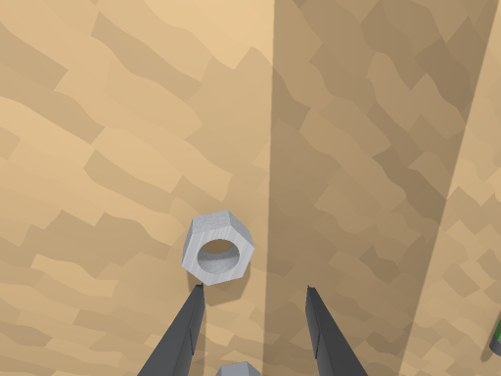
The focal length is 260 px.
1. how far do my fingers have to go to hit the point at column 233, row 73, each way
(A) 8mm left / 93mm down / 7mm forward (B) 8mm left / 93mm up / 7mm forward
(B) 8mm left / 93mm up / 7mm forward
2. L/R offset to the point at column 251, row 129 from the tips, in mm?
2mm left
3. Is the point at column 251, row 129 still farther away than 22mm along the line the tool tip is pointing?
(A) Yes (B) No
(B) No
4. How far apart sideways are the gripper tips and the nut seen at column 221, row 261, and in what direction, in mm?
15mm left
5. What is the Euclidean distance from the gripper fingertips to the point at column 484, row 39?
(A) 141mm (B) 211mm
(A) 141mm
